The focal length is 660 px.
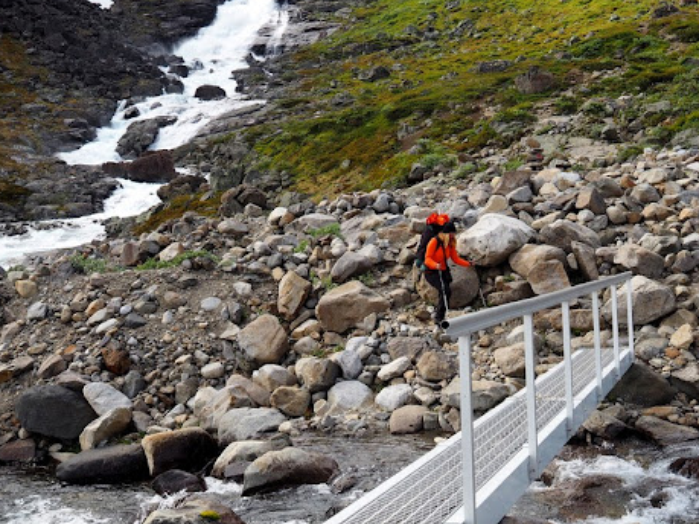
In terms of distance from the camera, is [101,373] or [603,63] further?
[603,63]

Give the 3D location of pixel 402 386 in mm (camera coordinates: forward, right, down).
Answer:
(11017, 889, 2048)

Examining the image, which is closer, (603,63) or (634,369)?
(634,369)

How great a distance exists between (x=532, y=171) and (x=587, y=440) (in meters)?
10.7

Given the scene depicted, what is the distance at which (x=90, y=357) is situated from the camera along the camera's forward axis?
1314 centimetres

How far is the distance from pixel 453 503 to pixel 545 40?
67.7 meters

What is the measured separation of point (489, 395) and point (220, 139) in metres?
45.7

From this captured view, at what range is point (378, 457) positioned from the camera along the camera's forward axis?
30.6ft

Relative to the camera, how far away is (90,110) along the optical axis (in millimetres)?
68278

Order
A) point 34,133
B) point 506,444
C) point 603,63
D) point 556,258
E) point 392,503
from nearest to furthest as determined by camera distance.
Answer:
point 392,503
point 506,444
point 556,258
point 603,63
point 34,133

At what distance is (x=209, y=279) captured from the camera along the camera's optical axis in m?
14.9

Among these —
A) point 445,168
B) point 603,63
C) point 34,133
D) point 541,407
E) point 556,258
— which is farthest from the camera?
point 34,133

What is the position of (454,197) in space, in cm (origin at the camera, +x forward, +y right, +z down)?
(1776, 285, -176)

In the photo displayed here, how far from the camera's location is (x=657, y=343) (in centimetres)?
1075

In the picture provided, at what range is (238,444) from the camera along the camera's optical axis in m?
9.75

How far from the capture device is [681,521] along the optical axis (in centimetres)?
676

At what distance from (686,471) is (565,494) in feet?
5.11

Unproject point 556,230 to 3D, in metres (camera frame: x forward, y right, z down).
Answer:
(12.85, 4.09, -0.62)

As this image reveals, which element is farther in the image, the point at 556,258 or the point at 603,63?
the point at 603,63

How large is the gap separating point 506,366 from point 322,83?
62859mm

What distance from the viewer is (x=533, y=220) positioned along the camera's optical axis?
14336 millimetres

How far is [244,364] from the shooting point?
497 inches

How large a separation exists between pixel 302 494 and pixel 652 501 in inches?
162
